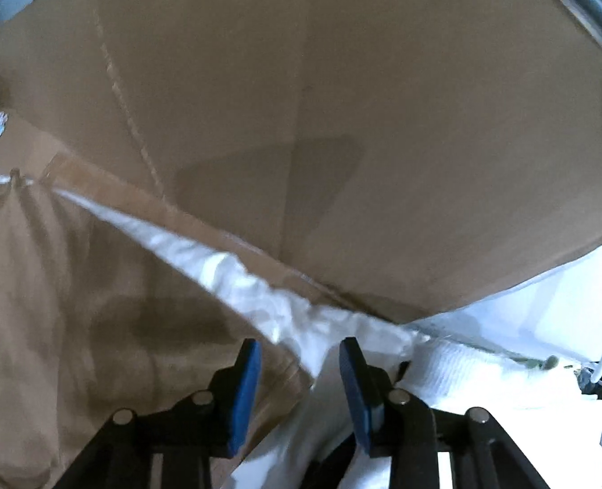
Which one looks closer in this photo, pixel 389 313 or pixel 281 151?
pixel 281 151

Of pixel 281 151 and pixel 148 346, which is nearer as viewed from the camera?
pixel 281 151

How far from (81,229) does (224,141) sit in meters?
0.19

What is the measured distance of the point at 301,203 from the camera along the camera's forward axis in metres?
0.14

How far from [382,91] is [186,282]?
186mm

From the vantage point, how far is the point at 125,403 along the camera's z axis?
0.15 metres

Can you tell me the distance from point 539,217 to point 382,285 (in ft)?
0.36

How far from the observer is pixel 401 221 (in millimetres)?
115

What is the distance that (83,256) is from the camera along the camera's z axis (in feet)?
0.65

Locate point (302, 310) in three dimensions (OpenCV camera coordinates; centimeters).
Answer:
(0.1, 4.8, 19.7)

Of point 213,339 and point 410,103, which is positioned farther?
point 213,339

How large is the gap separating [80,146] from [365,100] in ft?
0.99

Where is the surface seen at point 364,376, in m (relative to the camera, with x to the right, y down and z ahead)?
(0.022, 0.045, 0.085)

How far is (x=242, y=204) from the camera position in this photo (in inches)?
6.73

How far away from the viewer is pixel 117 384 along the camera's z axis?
0.16 m

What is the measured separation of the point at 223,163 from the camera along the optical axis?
0.470 feet

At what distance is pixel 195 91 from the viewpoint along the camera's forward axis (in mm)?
104

